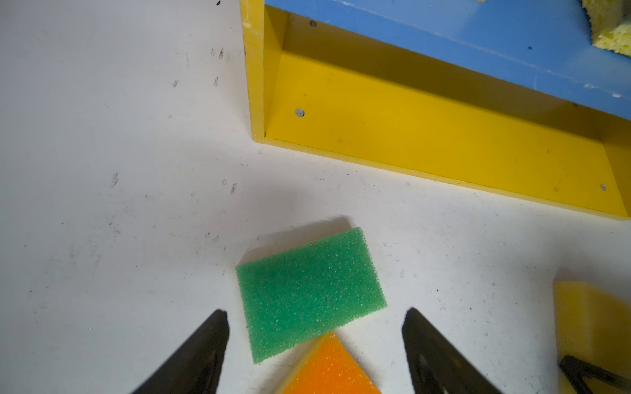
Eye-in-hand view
From the camera, the green-topped sponge located at [309, 293] is more distant than the spot at pixel [405, 339] by 9 centimetres.
The spot at pixel [236, 362] is at a depth of 17 centimetres.
Ranking the spot at pixel [572, 64] and the spot at pixel [228, 361] by depth, the farther comes out as the spot at pixel [228, 361].
As the crow flies, the spot at pixel [405, 339] to the green-topped sponge located at [309, 293] is 10 centimetres.
The real-world distance between the spot at pixel [572, 64] and the spot at pixel [339, 343] is approximately 23 centimetres.
